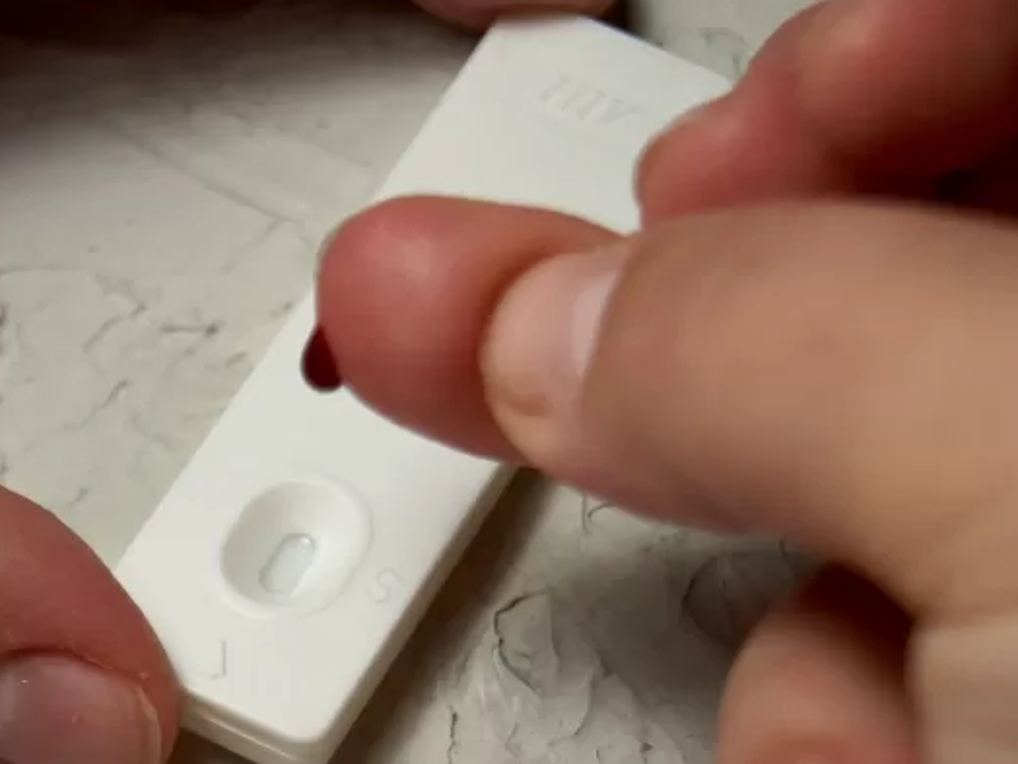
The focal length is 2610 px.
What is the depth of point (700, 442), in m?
0.149
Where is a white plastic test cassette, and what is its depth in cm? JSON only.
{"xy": [346, 477], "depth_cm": 20.2}
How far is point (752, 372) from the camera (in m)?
0.144
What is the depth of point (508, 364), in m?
0.166
